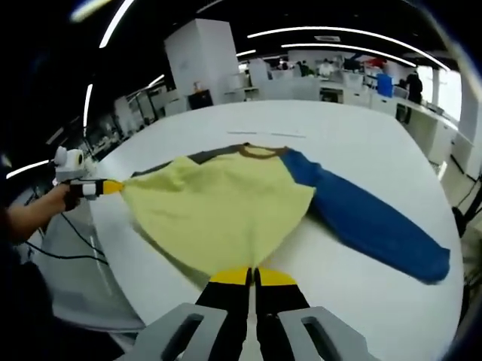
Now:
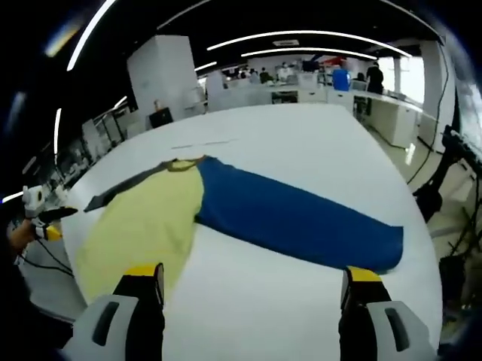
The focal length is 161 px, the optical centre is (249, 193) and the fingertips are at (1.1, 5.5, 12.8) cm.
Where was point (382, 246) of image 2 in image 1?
[433, 261]
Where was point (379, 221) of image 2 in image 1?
[435, 241]
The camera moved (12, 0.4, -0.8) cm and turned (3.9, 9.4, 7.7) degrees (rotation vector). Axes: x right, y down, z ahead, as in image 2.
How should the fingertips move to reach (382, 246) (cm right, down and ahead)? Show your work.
Match in image 1: (433, 261)
Lens distortion: too large to triangulate
Depth ≈ 14.2 cm
Right of the camera ≈ 16.8 cm
Down from the camera ≈ 6.8 cm
Offset = (right, down, depth) - fingertips = (16.8, 6.8, 14.2) - (1.1, 5.5, 12.8) = (15.7, 1.3, 1.4) cm
Between the fingers? no
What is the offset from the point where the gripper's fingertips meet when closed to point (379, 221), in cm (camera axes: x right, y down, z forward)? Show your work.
Match in image 1: (435, 241)
Lens distortion: too large to triangulate
Depth ≈ 16.9 cm
Right of the camera ≈ 18.5 cm
Down from the camera ≈ 4.0 cm
Offset = (right, down, depth) - fingertips = (18.5, 4.0, 16.9) - (1.1, 5.5, 12.8) = (17.4, -1.5, 4.1) cm
Between the fingers? no
